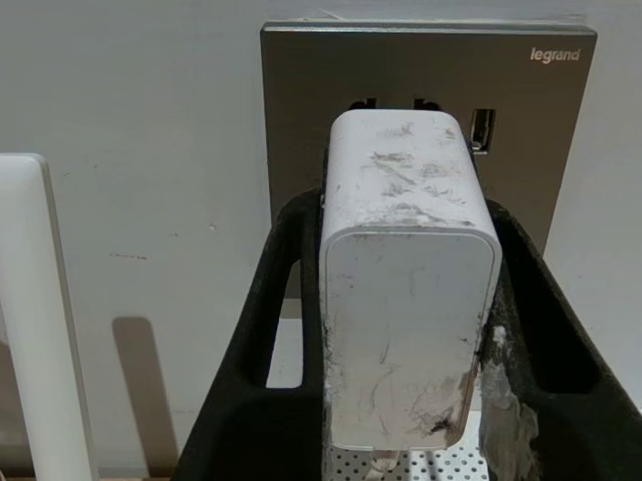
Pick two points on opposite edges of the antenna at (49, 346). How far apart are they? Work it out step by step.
Real size ≈ 1.4 cm
Edges: (11, 354), (76, 341)
Apparent size = √((76 - 11)² + (354 - 341)²) = 66 px
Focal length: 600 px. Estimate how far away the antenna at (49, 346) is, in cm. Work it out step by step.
Depth = focal length × real size / apparent size = 600 × 1.4 / 66 = 12.7 cm
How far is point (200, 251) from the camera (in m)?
0.193
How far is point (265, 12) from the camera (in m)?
0.152
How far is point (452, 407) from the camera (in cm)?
11.8
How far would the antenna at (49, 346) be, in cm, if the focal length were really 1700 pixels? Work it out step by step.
Depth = focal length × real size / apparent size = 1700 × 1.4 / 66 = 36.1 cm
